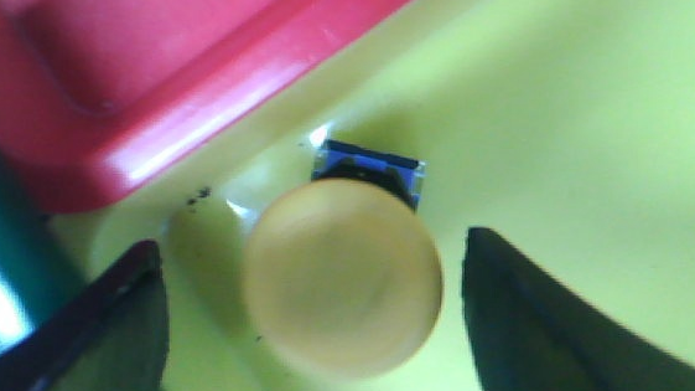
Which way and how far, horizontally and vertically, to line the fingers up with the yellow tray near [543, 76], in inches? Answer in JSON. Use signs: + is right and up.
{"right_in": 2.5, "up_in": 0.8}
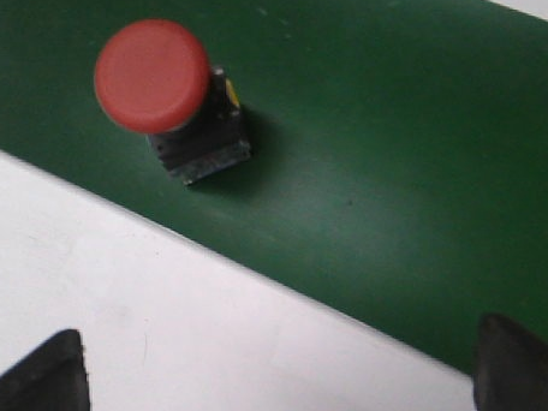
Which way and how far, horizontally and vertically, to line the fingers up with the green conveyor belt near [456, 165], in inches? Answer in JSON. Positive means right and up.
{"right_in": 2.8, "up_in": 0.0}
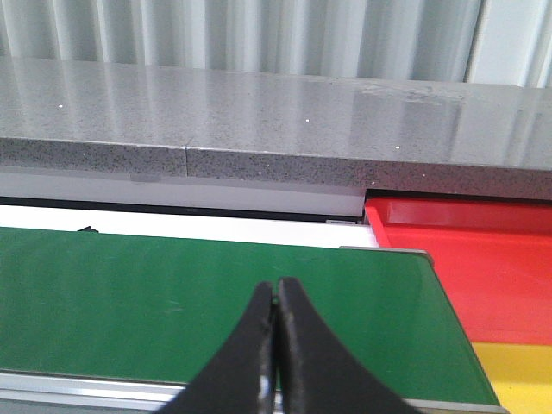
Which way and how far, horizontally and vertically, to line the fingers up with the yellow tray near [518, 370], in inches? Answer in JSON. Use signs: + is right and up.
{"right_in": 7.2, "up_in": -6.6}
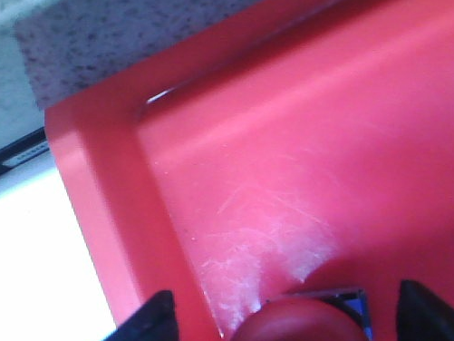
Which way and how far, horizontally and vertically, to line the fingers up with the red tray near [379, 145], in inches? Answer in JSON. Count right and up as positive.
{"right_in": 1.4, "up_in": 1.0}
